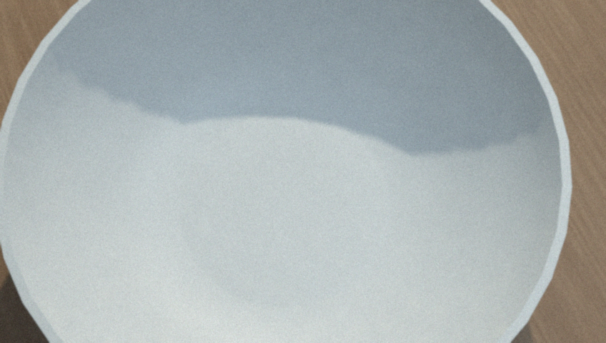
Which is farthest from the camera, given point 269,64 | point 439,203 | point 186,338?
point 269,64

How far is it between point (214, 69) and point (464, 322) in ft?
0.435

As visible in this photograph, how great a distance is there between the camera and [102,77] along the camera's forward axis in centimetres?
36.3

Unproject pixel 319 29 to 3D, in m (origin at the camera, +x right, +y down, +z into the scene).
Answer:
(0.006, -0.053, 0.381)

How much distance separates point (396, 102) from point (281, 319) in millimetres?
91

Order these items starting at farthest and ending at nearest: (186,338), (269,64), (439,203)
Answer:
(269,64), (439,203), (186,338)

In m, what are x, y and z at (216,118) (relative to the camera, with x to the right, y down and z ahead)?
(-0.032, -0.019, 0.379)

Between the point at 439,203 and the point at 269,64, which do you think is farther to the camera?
the point at 269,64

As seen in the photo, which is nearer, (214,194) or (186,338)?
(186,338)

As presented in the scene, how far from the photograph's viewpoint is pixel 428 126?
1.215ft

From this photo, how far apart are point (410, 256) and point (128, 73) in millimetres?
120

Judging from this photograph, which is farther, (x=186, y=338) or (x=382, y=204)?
(x=382, y=204)

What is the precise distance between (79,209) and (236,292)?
6.0 cm

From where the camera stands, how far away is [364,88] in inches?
14.97

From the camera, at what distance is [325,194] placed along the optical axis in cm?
36.6

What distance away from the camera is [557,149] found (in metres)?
0.327

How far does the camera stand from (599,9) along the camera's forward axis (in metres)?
0.403

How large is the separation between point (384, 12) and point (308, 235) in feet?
0.282

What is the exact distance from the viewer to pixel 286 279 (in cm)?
35.3

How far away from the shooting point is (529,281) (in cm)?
31.3

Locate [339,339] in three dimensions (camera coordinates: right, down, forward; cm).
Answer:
(1.2, 5.6, 34.1)

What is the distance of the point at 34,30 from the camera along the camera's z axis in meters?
0.401
